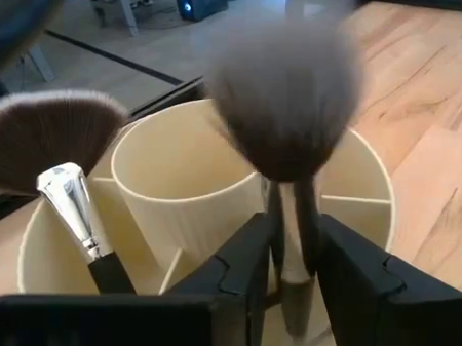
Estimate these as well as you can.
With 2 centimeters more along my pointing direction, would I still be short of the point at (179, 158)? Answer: yes
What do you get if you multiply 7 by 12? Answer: Multiplying 7 by 12 gives 84.
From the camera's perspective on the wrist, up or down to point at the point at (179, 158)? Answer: up
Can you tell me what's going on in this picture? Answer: A dark gripper is holding a soft brush at a cream-colored divided holder, with another brush standing on the left and a wooden surface beside it.
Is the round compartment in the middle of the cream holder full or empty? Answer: It looks empty.
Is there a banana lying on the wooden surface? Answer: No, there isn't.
